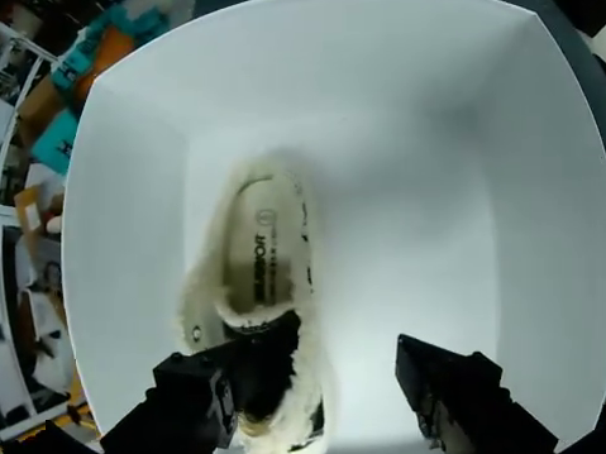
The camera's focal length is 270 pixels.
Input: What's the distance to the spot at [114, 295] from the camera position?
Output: ~14.0 cm
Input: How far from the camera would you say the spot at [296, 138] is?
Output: ~23.5 cm
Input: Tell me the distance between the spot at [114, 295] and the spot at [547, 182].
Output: ~28.6 cm
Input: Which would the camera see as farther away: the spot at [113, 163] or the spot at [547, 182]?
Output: the spot at [113, 163]
